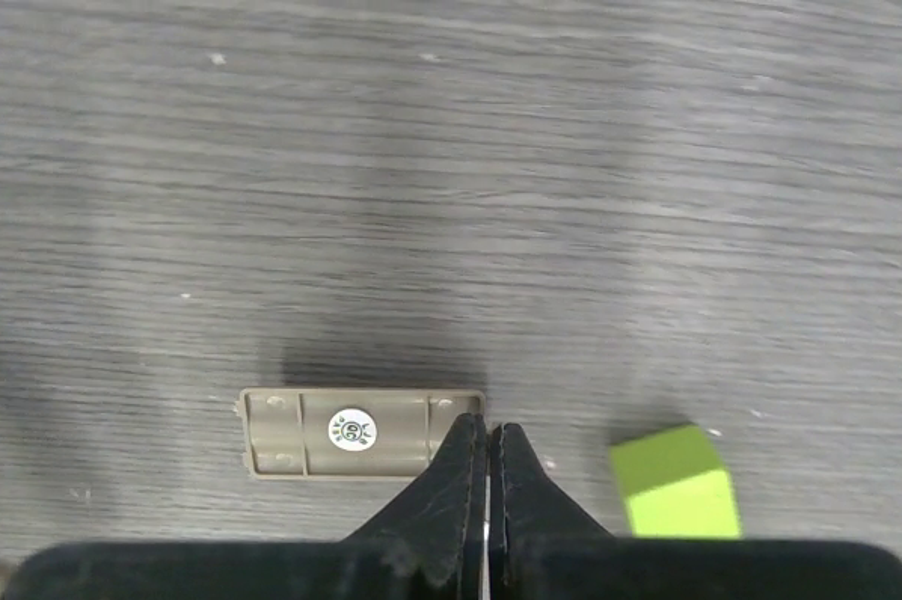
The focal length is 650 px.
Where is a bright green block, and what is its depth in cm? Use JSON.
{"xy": [670, 471], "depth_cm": 15.5}
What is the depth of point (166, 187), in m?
0.14
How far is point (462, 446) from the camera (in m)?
0.12
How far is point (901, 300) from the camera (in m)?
0.17
